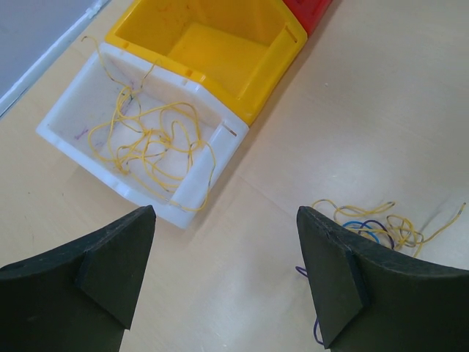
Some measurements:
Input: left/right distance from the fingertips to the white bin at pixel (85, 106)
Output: Roughly 0.161 meters to the left.
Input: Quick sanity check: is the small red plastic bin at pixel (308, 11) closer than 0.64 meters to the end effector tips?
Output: Yes
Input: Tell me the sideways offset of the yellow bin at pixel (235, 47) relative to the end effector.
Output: It comes to 0.006 meters to the right.
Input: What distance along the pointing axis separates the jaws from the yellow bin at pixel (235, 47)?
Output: The yellow bin at pixel (235, 47) is 0.272 meters ahead.
